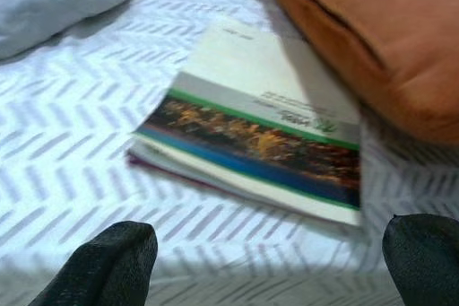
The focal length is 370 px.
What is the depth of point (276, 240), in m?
0.29
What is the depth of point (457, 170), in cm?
37.3
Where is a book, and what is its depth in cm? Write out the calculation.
Location: (257, 136)
Edges: (170, 85), (359, 145)
Apparent size = √((359 - 170)² + (145 - 85)²) = 198 px
Physical size ≈ 19.7 cm
Depth = focal length · physical size / apparent size = 370 · 19.7 / 198 = 36.8 cm
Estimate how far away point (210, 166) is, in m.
0.30
